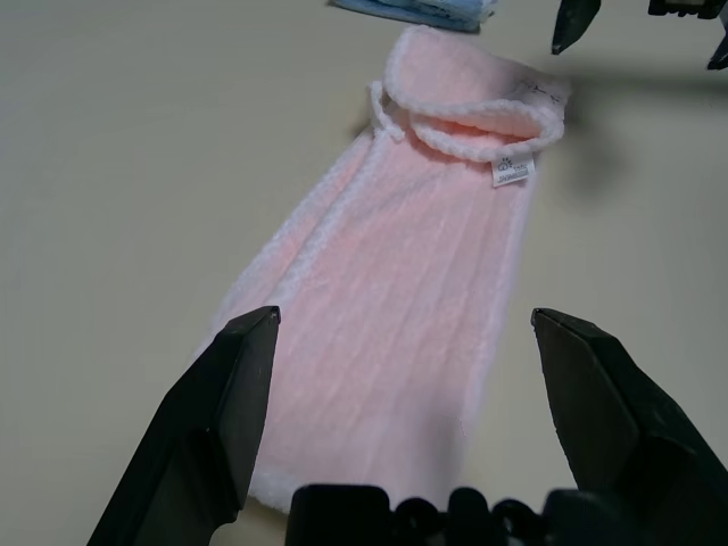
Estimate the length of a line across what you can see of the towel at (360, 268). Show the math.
Actual size ≈ 13.1 cm
Edge pixels: (269, 241), (504, 313)
Apparent size = √((504 - 269)² + (313 - 241)²) = 246 px
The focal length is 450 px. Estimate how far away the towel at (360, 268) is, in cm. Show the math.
Distance from the camera = focal length · actual size / apparent size = 450 · 13.1 / 246 = 24.0 cm
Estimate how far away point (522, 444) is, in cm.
18.4
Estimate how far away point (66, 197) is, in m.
0.273
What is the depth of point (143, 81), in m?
0.371
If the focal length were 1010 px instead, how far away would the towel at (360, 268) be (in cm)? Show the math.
Distance from the camera = focal length · actual size / apparent size = 1010 · 13.1 / 246 = 53.8 cm
